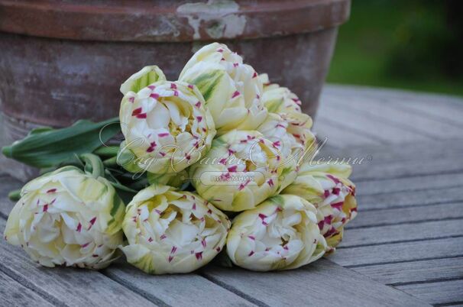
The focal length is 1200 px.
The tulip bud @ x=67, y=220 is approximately 69 millimeters in width.
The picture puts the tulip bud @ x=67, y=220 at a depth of 726 millimeters.
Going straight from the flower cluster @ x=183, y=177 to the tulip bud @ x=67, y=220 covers 82 millimeters.
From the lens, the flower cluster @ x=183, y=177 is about 762 millimeters away.
